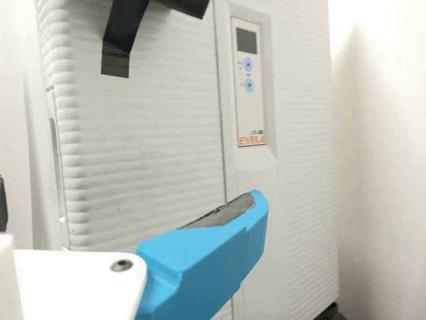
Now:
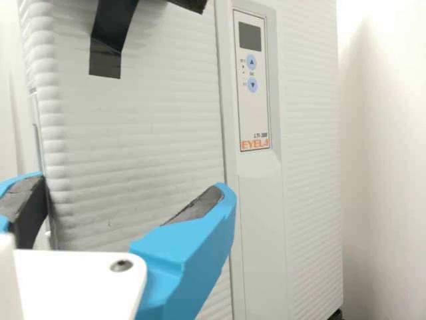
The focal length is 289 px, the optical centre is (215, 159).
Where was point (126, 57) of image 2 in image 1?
[134, 58]
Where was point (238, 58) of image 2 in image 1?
[236, 60]
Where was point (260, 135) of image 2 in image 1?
[256, 132]
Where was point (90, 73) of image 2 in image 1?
[102, 73]
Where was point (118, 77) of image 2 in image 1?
[127, 76]
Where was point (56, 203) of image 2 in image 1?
[71, 188]
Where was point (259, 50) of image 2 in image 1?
[256, 53]
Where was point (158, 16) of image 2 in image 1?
[162, 22]
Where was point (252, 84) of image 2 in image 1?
[249, 84]
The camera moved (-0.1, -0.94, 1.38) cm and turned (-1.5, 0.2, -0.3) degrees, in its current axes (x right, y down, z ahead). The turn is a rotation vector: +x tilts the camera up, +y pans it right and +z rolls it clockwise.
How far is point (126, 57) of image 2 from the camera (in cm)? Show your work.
In image 1: (134, 58)
Lens distortion: small
Without the rotation = (134, 58) rotated by (1.5, -0.2, 0.3) degrees = (133, 49)
Parallax in y = 49 - 57 = -8 px, too small to triangulate
Depth: about 14.9 cm
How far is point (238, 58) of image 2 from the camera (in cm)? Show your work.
In image 1: (236, 60)
Lens distortion: small
Without the rotation = (236, 60) rotated by (1.5, -0.2, 0.3) degrees = (236, 52)
Parallax in y = 52 - 58 = -6 px, too small to triangulate
Depth: about 19.0 cm
